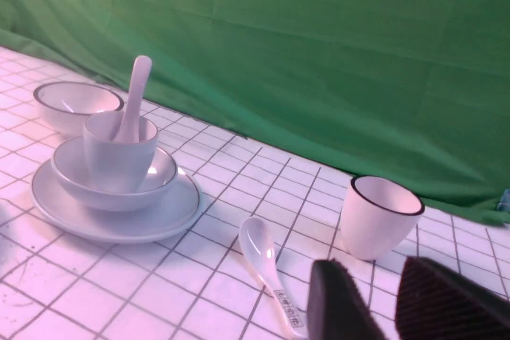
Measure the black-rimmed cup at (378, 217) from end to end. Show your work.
True size ≈ 9.5 cm
Edge pixels: (362, 259), (393, 181)
Size in the image = √((393 − 362)² + (259 − 181)²) = 84 px
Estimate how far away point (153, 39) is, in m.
0.726
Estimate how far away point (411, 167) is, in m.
0.638
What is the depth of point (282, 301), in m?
0.386
